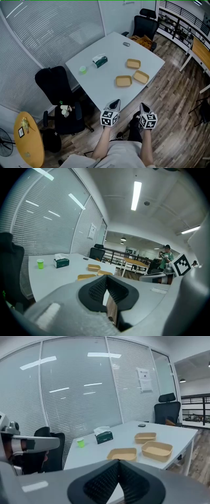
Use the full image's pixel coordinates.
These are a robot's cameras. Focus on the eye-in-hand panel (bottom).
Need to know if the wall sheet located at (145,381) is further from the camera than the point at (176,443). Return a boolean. true
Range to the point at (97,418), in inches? The camera is 47.4 in from the point at (97,418).
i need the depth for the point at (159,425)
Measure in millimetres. It's 773 mm away.
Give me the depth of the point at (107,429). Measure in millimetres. The point at (107,429) sits about 780 mm away.
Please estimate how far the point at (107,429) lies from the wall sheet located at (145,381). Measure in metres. It's about 1.296 m.
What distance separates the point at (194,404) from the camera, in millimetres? Around 1675 mm.
